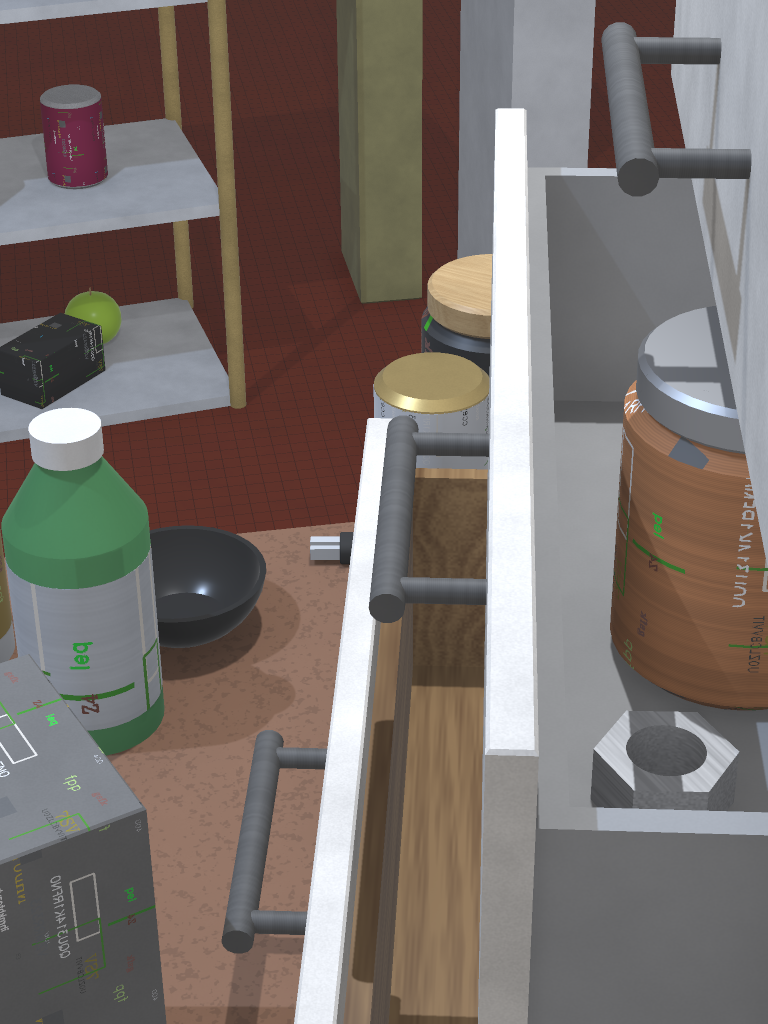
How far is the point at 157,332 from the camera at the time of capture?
2705 millimetres

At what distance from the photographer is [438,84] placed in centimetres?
354.4

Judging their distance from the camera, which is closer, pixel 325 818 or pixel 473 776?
pixel 325 818

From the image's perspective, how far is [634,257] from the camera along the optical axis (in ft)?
2.630

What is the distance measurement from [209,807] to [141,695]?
6.1 cm

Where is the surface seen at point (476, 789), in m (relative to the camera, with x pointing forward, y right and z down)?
(0.842, 0.039, 0.117)

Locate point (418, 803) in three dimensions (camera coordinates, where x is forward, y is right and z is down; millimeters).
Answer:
(835, 14, 122)

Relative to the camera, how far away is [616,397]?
836 millimetres

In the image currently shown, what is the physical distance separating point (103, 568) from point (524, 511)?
34.1 cm

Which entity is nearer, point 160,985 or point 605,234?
point 160,985

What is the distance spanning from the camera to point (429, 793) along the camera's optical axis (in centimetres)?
84.0

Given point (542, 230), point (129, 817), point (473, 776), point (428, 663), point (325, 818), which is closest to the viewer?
point (129, 817)

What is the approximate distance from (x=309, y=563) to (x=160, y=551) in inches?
3.06

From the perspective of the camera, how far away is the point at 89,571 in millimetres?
832

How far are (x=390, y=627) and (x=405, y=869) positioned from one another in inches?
4.10

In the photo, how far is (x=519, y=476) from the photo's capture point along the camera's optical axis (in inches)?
21.51

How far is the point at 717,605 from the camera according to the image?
0.633 m
